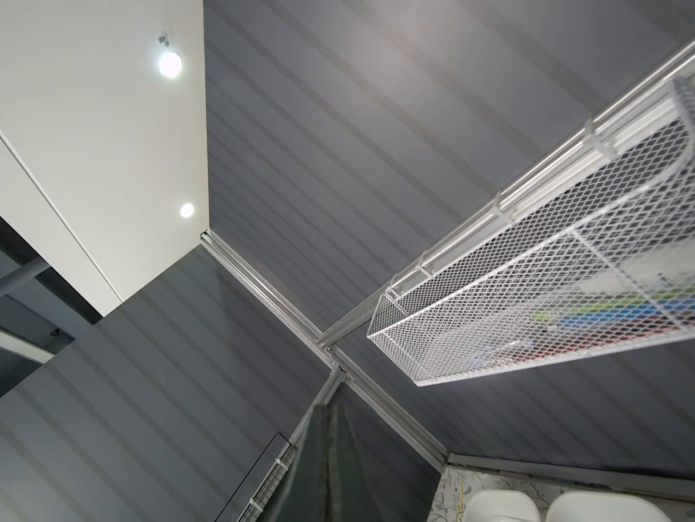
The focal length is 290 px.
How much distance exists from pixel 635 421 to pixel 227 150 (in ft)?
2.606

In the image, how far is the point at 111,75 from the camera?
52.82 inches

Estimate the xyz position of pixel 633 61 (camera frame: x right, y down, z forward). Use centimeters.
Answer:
(21.8, -14.3, 23.6)

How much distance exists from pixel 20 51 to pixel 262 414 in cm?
160.2

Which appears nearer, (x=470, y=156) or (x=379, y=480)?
(x=470, y=156)

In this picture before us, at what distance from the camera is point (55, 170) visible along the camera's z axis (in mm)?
1434

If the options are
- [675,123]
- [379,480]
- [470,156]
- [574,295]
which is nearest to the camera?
[675,123]

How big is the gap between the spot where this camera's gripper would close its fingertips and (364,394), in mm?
847

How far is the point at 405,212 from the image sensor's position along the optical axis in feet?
1.439

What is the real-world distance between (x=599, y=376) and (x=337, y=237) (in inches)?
17.33

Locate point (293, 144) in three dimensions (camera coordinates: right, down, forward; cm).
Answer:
(-9.0, -18.0, 47.3)

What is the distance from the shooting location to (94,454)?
59.8 centimetres

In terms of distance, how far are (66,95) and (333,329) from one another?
163.0 cm

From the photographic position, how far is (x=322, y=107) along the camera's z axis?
40.1cm

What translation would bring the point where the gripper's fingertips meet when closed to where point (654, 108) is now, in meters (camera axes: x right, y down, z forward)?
(0.231, -0.153, 0.132)

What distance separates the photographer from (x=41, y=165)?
4.493ft

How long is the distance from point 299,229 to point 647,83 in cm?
51.0

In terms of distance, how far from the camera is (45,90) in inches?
46.92

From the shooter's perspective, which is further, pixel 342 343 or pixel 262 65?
pixel 342 343

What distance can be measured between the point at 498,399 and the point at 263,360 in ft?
1.890

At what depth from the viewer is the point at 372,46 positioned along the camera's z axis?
0.320 meters

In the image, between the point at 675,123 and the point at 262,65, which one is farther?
the point at 262,65

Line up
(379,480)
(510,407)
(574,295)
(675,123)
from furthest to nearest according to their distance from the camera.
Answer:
(379,480) > (510,407) > (574,295) > (675,123)

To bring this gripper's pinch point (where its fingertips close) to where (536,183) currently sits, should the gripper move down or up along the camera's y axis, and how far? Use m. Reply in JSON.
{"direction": "up", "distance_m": 0.120}

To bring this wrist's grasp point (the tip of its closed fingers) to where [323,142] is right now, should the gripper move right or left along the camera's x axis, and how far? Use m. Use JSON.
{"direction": "left", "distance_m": 0.030}

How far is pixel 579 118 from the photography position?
0.272m

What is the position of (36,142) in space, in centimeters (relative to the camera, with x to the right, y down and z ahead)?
(-149.0, -53.2, 129.0)
